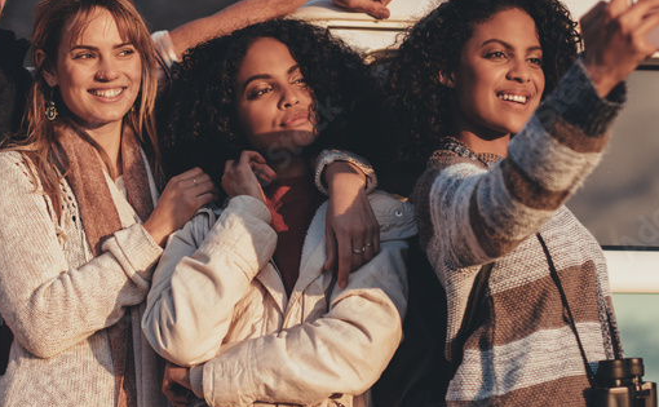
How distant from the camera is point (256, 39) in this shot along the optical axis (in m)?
2.72

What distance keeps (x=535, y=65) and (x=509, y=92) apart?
156mm

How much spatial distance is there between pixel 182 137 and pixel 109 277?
21.3 inches

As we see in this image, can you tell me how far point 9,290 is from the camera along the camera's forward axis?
2.37 meters

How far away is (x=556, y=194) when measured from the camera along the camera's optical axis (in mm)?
1782

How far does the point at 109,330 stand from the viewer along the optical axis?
2475 mm

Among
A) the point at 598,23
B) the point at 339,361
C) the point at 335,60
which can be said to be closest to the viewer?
the point at 598,23

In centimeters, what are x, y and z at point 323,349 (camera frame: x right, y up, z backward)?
(-1, -33, -220)

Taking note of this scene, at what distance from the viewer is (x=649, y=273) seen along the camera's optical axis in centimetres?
284

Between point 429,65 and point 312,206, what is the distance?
49 centimetres

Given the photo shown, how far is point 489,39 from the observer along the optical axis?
2.43 meters

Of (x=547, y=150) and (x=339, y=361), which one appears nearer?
(x=547, y=150)

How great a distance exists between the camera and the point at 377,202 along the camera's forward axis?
2493 mm

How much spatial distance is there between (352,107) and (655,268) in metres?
1.03

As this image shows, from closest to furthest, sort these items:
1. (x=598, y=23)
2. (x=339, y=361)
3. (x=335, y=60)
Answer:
(x=598, y=23)
(x=339, y=361)
(x=335, y=60)

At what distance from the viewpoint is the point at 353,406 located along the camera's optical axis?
236 cm

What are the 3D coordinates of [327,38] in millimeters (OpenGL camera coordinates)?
(-5, 480, -2787)

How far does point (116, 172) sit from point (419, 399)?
1022 mm

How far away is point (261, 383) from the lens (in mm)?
2220

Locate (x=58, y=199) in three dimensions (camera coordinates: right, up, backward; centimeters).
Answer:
(-69, 1, -254)

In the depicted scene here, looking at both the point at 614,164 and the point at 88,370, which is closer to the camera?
the point at 88,370

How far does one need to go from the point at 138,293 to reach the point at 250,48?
752 millimetres

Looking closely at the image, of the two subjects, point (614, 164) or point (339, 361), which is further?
point (614, 164)
